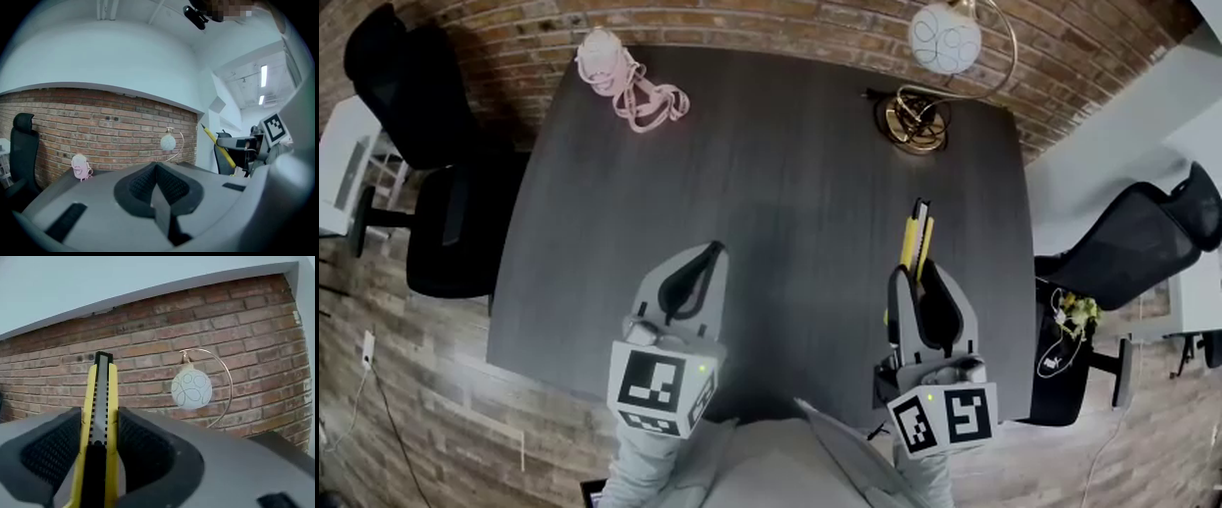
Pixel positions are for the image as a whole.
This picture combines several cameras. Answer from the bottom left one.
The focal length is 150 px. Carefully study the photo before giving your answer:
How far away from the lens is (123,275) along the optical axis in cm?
49.8

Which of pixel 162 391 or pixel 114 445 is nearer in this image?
pixel 114 445

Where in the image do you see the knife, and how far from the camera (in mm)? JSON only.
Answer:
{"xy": [101, 416], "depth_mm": 113}

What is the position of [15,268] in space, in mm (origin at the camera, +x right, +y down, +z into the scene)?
(-985, -788, 521)

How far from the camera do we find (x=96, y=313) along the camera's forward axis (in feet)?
2.166

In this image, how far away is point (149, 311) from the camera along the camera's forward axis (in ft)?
2.111

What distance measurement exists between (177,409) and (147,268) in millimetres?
601

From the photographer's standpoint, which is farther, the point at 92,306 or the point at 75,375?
the point at 75,375

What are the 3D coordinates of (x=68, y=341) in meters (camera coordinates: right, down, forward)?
(-0.480, -0.203, 0.689)

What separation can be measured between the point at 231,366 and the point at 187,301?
13.29 inches

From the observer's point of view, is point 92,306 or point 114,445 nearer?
point 114,445

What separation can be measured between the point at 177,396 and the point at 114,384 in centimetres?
38.7

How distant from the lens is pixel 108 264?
0.494 meters

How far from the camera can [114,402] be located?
0.396ft

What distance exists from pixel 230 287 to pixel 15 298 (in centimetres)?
126.5

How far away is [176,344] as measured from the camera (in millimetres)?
655

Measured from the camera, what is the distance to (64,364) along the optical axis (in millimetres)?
704

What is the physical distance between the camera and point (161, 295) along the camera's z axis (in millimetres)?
630
